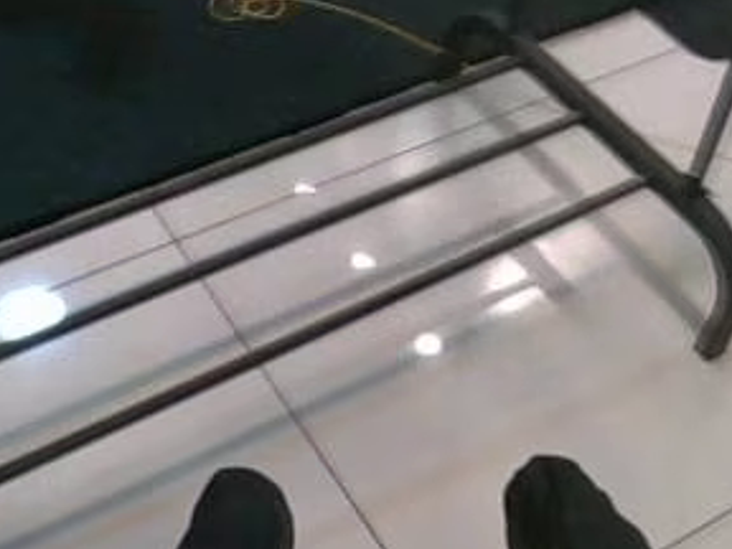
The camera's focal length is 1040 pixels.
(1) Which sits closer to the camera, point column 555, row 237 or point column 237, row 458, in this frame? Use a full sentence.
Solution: Measured from the camera, the closer of point column 555, row 237 and point column 237, row 458 is point column 237, row 458.
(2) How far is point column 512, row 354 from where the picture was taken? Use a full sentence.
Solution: The z-distance from the camera to point column 512, row 354 is 99.3 cm.
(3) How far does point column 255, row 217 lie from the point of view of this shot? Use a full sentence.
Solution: Point column 255, row 217 lies at roughly 109.0 cm from the camera.
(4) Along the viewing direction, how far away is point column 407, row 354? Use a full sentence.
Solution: Point column 407, row 354 appears at a camera distance of 98.6 cm.
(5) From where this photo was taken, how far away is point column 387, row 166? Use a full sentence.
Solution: The distance from the camera to point column 387, row 166 is 115.2 cm.
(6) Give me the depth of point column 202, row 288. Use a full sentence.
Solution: Point column 202, row 288 has a depth from the camera of 103.2 cm.
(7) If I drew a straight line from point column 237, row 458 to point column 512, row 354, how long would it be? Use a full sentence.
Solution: distance from point column 237, row 458 to point column 512, row 354 is roughly 28.4 cm
